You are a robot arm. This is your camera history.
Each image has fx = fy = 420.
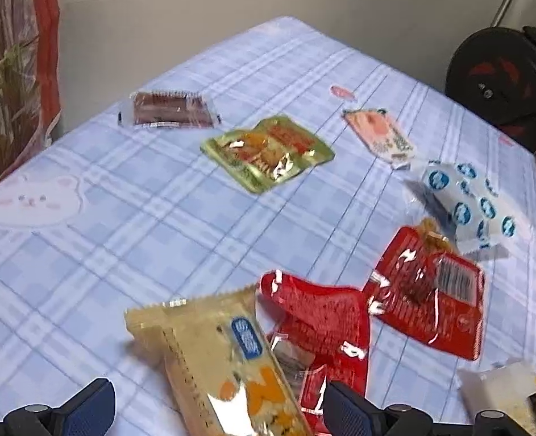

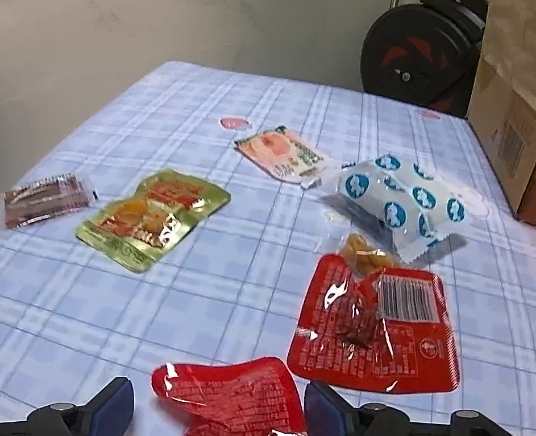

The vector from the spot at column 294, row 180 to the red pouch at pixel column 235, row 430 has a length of 0.181 m.
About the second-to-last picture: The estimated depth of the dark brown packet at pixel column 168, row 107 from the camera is 0.293 m.
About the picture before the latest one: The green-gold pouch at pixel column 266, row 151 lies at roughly 0.283 m from the camera.
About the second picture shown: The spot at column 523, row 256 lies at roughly 0.248 m from the camera.
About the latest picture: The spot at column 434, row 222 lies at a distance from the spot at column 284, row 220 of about 0.087 m.
